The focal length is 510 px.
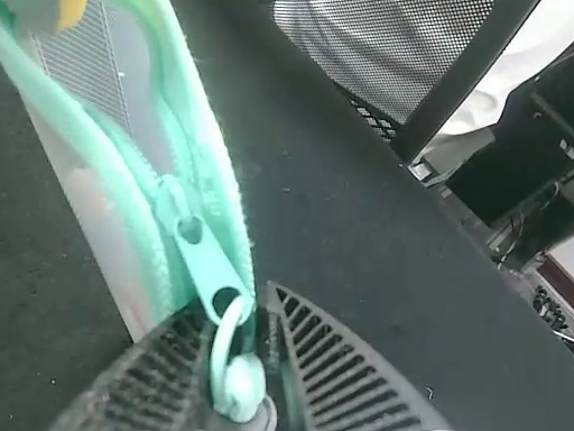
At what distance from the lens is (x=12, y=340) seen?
264mm

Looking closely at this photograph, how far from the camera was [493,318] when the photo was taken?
1.389ft

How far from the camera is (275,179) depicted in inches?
15.90

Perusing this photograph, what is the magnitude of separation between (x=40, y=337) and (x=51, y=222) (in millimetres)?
70

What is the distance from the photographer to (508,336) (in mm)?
420

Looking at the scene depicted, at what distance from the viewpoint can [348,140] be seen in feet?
1.540

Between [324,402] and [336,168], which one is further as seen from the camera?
[336,168]

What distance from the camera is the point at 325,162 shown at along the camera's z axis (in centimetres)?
44.1

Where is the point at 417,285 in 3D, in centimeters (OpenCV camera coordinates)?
(10.5, 5.6, 40.6)

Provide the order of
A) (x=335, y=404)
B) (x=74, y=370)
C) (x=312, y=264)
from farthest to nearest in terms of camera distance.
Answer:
1. (x=312, y=264)
2. (x=74, y=370)
3. (x=335, y=404)

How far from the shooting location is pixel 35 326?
27.2cm

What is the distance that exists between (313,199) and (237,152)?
2.80 inches

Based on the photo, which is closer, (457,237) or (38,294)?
(38,294)

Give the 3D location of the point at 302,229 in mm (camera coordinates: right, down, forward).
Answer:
(12, 11, 386)

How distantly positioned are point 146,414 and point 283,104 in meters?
0.396

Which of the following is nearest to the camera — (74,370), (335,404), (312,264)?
(335,404)

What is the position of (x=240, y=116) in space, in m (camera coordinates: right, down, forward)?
(-0.039, -0.083, 0.427)

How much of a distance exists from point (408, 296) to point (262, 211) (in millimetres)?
132

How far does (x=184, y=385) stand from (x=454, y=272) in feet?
1.231

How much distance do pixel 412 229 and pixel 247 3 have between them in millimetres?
285

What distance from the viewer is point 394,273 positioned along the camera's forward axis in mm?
403

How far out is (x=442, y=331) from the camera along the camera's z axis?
1.282 feet

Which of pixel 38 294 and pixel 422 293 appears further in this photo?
pixel 422 293
